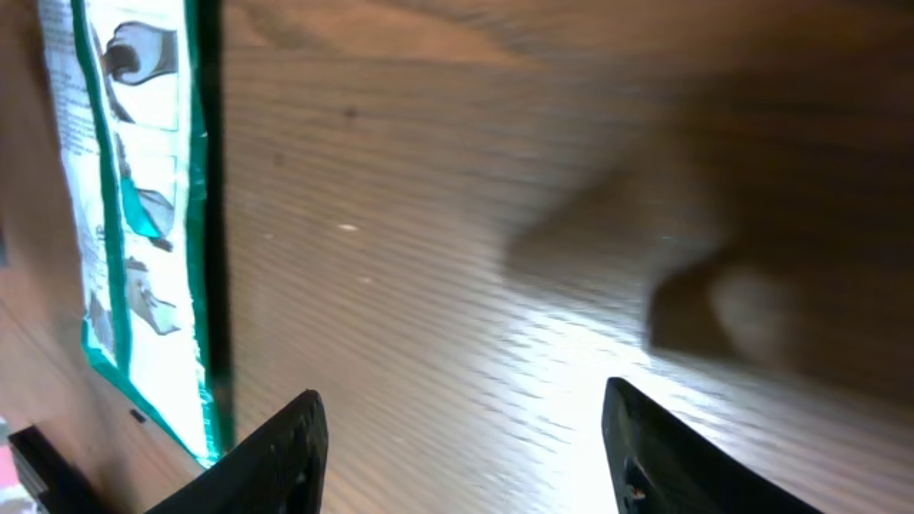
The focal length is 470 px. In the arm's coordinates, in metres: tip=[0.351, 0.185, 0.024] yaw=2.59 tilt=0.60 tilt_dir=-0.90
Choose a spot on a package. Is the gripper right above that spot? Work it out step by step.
Package: pixel (119, 42)
Going straight down, the gripper lands at: (525, 359)
Gap right in the picture ≈ -0.145 m
Gap up in the picture ≈ 0.090 m
Picture right, in the arm's axes = (cos(yaw), sin(yaw)) = (cos(2.59), sin(2.59)) = (-0.852, 0.524)
Picture up, in the arm's axes = (-sin(yaw), cos(yaw)) = (-0.524, -0.852)
Move = gap right × picture right + gap up × picture up = -0.145 × (-0.852, 0.524) + 0.090 × (-0.524, -0.852) = (0.076, -0.153) m
Target = tip + move = (0.351, 0.185) + (0.076, -0.153) = (0.427, 0.032) m
Distance to move = √(0.076² + (-0.153)²) = 0.171 m
Lined up (within 0.02 m)? 0.171 ≥ 0.02, so no
